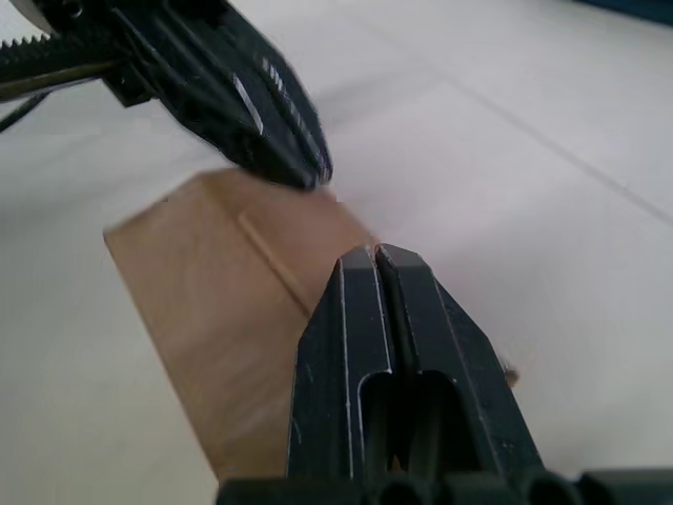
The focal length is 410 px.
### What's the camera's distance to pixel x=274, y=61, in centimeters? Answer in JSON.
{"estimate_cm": 10.9}

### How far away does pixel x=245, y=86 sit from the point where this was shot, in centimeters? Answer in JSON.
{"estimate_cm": 10.1}

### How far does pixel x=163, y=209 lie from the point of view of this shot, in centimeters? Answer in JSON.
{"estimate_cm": 13.2}

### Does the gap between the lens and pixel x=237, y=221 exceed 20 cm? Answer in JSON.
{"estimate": false}

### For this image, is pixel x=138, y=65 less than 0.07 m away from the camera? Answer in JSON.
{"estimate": false}

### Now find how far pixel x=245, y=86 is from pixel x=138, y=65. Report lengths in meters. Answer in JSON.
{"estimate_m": 0.039}

